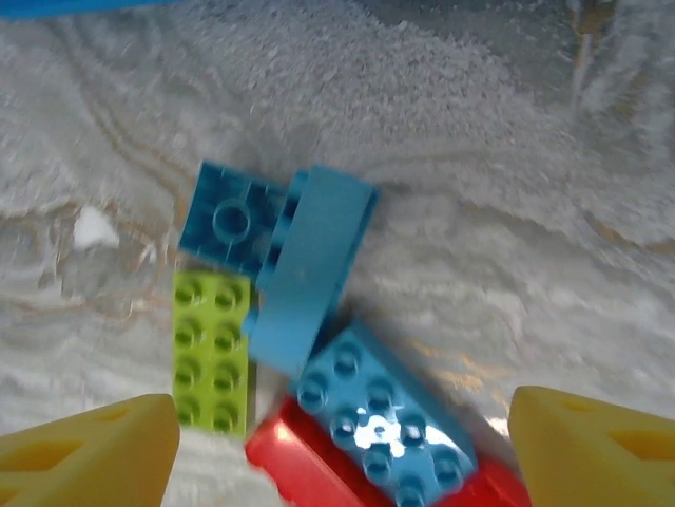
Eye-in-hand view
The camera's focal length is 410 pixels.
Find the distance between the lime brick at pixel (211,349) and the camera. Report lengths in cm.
around 15.7 cm

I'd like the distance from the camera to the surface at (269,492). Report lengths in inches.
around 6.7 in

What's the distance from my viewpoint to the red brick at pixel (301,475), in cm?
around 13.3 cm

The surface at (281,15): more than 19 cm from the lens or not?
no

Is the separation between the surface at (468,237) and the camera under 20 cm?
yes

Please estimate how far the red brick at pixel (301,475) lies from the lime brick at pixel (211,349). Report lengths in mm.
around 56 mm

